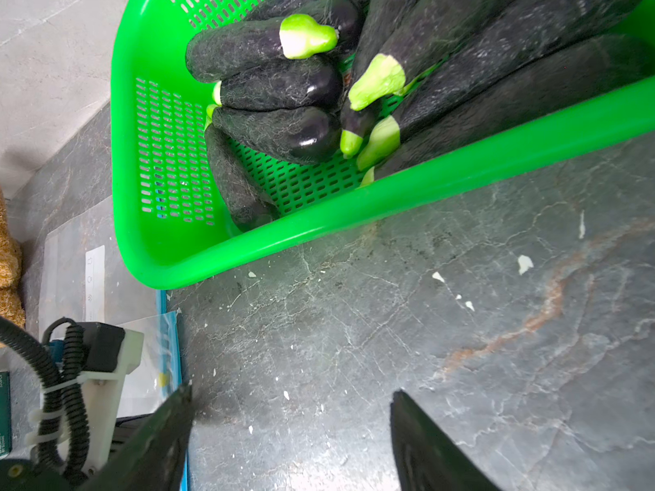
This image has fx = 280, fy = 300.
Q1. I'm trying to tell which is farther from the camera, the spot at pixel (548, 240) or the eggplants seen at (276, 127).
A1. The eggplants seen at (276, 127) is more distant.

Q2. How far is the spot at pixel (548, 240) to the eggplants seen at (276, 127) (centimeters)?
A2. Somewhere around 19.3 centimeters.

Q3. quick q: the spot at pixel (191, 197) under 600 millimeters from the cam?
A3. Yes.

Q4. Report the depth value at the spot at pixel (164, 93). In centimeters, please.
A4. Estimated at 25.8 centimeters.

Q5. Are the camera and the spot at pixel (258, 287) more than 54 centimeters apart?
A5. No.

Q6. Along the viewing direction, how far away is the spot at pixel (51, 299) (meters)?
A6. 0.417 meters or so.

